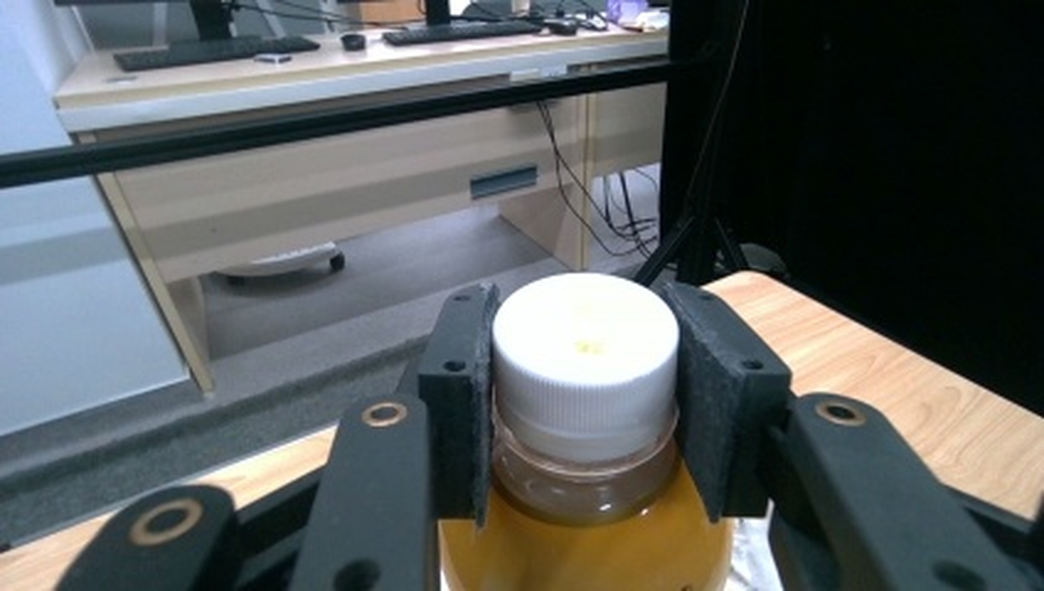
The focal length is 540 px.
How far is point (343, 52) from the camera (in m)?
1.279
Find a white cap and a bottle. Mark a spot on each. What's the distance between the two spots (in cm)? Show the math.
White cap: pixel (584, 328), depth ≈ 8.9 cm
Bottle: pixel (599, 525), depth ≈ 8.5 cm
Difference across the image ≈ 3.1 cm
Depth difference = 8.9 - 8.5 = 0.4 cm
Straight-line distance = √(difference across the image² + depth difference²) = √(3.1² + 0.4²) = 3.1 cm
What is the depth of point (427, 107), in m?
0.997
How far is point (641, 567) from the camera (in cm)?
8.5
